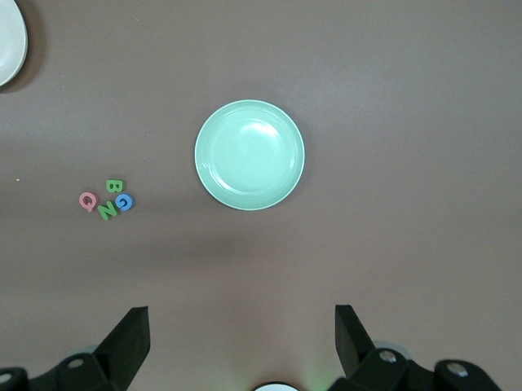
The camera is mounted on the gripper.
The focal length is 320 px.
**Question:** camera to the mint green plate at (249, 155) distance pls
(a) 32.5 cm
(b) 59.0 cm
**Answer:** (b) 59.0 cm

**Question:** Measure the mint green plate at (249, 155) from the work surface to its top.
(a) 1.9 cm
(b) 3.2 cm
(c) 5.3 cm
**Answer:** (a) 1.9 cm

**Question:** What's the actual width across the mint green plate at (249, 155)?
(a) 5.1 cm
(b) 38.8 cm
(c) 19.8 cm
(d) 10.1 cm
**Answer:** (c) 19.8 cm

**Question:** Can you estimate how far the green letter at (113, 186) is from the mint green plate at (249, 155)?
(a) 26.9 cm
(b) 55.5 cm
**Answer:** (a) 26.9 cm

